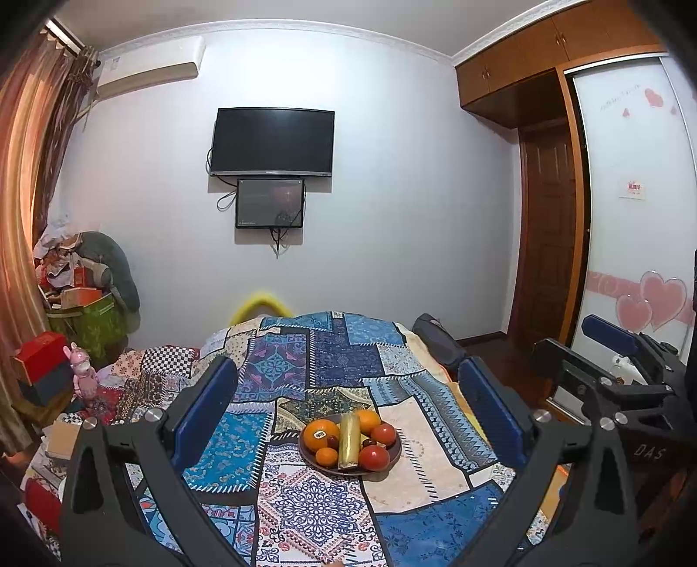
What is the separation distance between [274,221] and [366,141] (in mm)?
788

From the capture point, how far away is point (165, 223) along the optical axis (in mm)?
1313

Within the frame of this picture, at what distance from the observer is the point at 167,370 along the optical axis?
0.818m

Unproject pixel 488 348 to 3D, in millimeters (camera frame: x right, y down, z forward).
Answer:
(1235, 591, 2101)

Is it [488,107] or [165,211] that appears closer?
[165,211]

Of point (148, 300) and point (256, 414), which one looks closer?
point (256, 414)

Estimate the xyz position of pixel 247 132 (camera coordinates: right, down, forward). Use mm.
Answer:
(-592, -859, 1293)

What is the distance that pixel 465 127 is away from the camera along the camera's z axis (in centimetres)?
175.6

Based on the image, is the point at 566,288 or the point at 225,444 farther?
the point at 566,288

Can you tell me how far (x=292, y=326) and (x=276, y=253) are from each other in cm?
79.6

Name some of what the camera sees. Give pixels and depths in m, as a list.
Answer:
- yellow banana [350, 443]: 0.390 m
- patchwork quilt [331, 362]: 0.747 m

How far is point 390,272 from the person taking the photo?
1.808m

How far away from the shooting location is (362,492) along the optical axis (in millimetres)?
325

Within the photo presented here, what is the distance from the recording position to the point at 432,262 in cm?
189.1

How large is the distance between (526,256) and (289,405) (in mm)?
2263

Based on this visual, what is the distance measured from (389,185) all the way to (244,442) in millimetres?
1639

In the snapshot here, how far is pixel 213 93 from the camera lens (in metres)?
1.222

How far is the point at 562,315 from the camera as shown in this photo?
5.274ft
